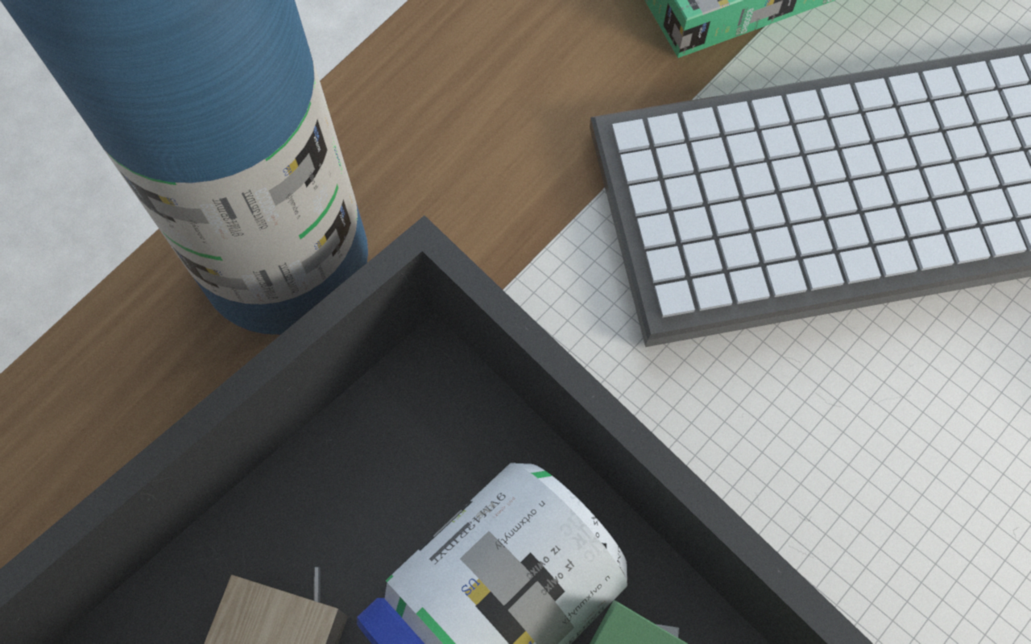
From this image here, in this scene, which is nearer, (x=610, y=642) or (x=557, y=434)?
(x=610, y=642)

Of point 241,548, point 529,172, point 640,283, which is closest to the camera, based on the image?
point 241,548

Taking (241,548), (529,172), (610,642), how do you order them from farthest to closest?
(529,172), (241,548), (610,642)

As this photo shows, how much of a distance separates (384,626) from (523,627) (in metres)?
0.055

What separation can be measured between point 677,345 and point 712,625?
13.6cm

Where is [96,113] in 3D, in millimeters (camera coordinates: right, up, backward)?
(-141, 70, -356)

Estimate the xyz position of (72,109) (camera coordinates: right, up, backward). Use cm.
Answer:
(-66.3, 31.7, -158.7)

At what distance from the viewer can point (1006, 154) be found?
55.2 cm

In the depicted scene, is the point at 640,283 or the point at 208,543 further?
the point at 640,283

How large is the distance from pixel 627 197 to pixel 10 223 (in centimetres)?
124.7

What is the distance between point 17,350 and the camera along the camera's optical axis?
4.739 feet

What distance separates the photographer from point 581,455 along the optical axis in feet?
1.654

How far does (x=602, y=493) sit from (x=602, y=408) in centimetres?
7.5

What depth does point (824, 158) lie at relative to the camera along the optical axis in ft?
1.809

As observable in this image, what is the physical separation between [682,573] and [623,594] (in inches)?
1.15

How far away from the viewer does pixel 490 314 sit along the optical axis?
0.457 metres

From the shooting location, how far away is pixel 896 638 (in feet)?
1.570

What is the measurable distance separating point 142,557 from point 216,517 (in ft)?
0.119

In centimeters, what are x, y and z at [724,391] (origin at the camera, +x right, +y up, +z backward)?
(10.3, -3.4, -52.2)

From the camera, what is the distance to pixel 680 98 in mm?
586

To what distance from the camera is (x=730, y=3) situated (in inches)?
22.38

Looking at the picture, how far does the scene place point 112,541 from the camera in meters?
0.445

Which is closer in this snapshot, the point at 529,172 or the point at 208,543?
the point at 208,543
